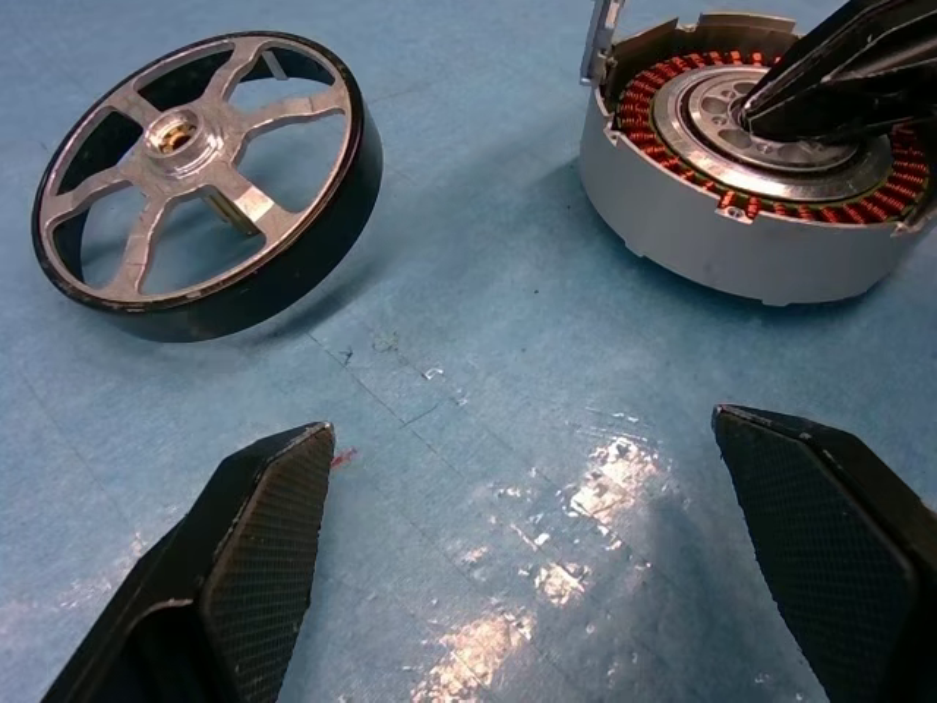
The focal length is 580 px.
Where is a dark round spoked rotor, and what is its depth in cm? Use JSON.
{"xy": [167, 135], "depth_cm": 12.3}
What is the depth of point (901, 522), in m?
0.06
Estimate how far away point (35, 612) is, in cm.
9.4
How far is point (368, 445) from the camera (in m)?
0.11
